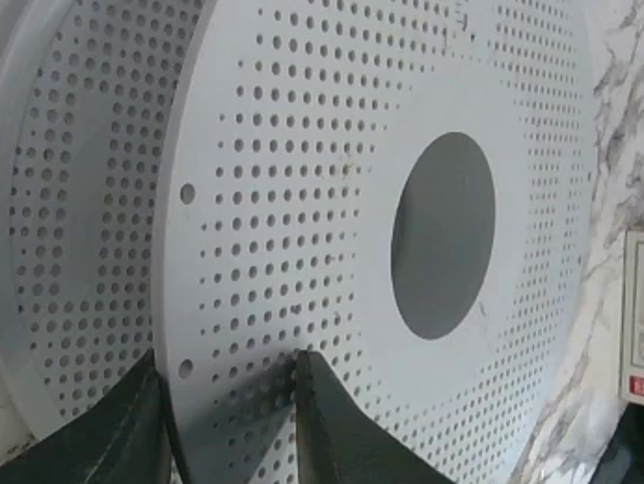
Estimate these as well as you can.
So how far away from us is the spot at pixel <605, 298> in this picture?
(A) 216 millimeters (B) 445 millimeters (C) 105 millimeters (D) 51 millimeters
(B)
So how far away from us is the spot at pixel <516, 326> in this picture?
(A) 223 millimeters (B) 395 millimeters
(A)
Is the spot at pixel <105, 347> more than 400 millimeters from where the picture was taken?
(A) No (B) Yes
(A)
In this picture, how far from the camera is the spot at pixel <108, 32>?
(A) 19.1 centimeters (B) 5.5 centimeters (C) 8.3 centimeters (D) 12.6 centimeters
(A)
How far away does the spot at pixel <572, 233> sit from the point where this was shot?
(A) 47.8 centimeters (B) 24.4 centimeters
(B)
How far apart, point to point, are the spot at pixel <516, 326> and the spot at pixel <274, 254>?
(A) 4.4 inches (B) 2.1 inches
(A)
